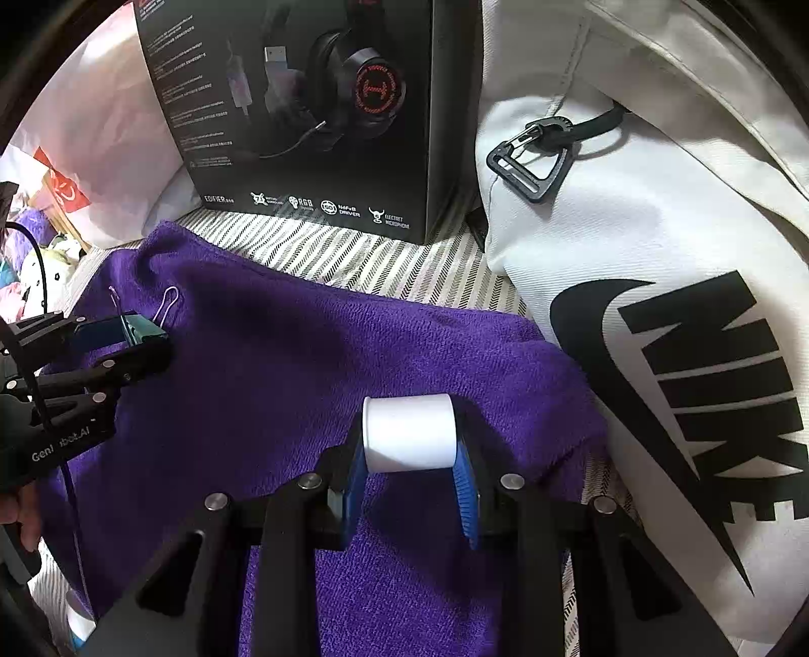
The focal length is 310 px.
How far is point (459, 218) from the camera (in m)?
0.202
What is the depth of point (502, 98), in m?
0.107
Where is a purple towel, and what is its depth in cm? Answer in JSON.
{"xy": [276, 363], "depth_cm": 14.1}
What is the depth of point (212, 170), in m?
0.176
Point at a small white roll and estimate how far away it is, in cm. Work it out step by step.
Position in the image: (405, 432)
Edge pixels: (363, 435), (455, 431)
Size in pixels = √((455 - 363)² + (435 - 431)²) = 92 px
Real size ≈ 3.1 cm
Distance = focal length · real size / size in pixels = 310 · 3.1 / 92 = 10.4 cm
